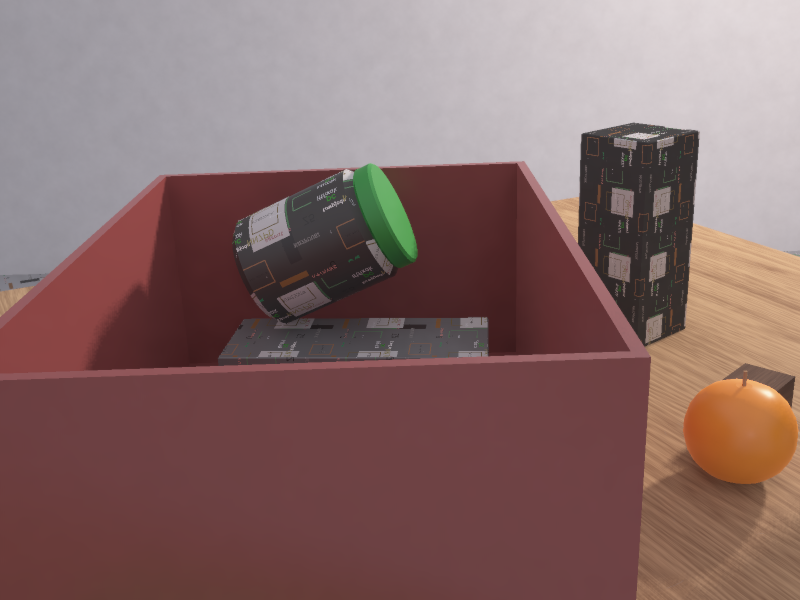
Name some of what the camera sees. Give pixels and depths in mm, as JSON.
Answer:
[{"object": "box", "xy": [640, 220], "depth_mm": 768}]

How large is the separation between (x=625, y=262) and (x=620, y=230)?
0.028 metres

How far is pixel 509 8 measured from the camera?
9.923 feet

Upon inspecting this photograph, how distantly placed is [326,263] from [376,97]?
257.1 cm

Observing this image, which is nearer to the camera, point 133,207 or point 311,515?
point 311,515

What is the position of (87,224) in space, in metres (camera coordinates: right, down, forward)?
(-1.123, -0.271, 3.303)

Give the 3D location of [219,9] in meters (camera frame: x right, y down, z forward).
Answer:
(-0.597, -0.961, 3.041)

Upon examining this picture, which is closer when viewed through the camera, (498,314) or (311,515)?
(311,515)

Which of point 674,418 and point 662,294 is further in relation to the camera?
point 662,294

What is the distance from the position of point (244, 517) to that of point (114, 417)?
0.234 feet

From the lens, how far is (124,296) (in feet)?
2.064

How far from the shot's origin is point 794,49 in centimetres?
305.4

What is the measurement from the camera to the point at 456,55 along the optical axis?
3.079 meters

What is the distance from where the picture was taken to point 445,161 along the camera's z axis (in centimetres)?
320.3

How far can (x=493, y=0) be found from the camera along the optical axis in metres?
3.017

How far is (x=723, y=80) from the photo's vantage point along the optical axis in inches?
121.76

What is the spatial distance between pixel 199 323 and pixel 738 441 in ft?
1.476

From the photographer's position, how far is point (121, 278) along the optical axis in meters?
0.624
